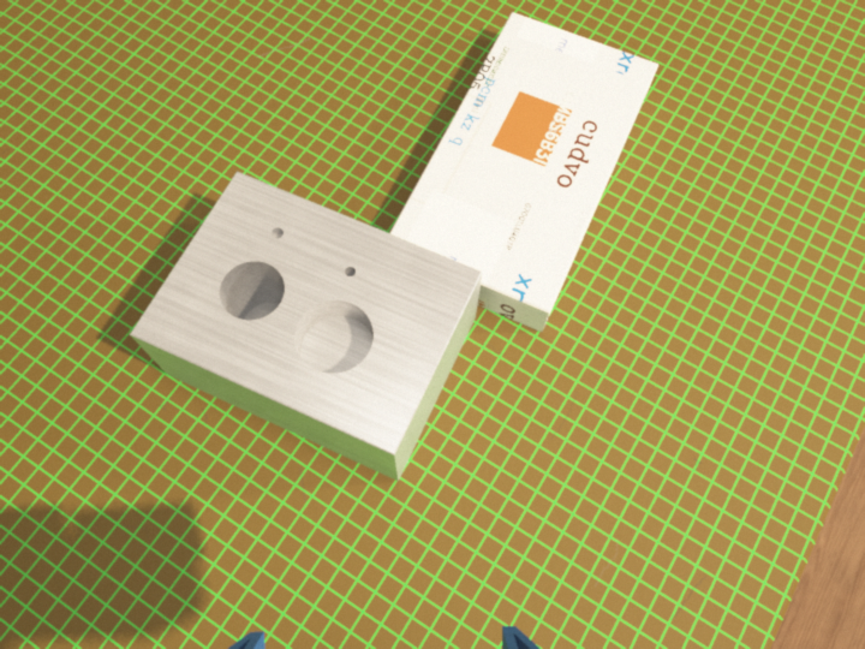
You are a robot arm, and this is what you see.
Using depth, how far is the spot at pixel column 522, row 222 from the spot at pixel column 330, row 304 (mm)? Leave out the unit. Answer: 98
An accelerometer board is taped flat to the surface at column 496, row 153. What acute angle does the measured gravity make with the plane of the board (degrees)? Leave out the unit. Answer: 90
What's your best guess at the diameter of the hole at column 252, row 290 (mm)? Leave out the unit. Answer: 26
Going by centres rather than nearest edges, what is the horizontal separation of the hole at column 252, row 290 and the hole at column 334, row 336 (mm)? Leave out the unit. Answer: 39
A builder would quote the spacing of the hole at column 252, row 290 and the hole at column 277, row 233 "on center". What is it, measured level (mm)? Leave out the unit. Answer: 27
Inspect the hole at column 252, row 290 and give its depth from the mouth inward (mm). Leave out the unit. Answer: 40
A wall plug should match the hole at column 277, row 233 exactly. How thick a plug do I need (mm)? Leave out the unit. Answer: 5
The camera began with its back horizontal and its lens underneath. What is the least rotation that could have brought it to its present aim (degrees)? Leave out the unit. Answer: 23
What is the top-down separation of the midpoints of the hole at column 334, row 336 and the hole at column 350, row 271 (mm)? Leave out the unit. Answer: 28
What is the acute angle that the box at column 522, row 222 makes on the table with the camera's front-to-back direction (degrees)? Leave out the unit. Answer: 23
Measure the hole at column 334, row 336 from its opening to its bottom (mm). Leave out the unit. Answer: 16
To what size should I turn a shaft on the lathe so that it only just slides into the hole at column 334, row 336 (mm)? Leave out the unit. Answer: 31
